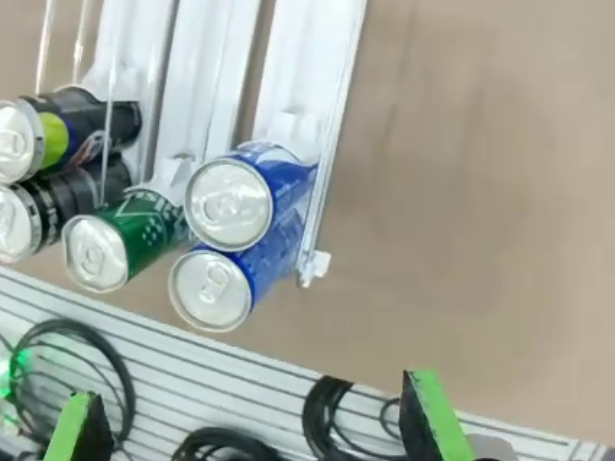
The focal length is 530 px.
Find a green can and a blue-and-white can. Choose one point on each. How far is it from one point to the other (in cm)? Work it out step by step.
Green can: pixel (112, 243), depth: about 30.7 cm
Blue-and-white can: pixel (243, 191), depth: about 27.6 cm
Difference across the image: about 8.6 cm
Depth difference = 30.7 - 27.6 = 3.1 cm
Distance = sqrt(difference across the image^2 + depth difference^2) = sqrt(8.6^2 + 3.1^2) = 9.1 cm
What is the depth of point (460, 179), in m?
0.377
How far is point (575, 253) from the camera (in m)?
0.369
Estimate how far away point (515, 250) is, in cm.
38.2
